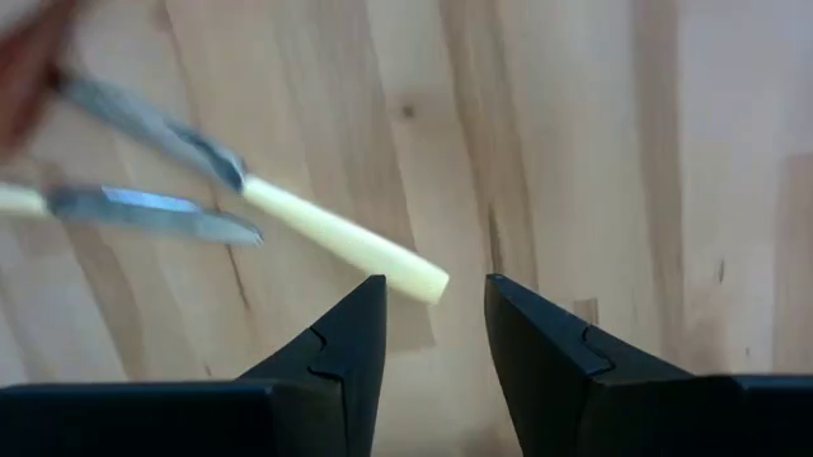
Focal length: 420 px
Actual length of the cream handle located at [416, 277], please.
around 10.9 cm
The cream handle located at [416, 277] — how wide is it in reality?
Something like 1.7 cm.
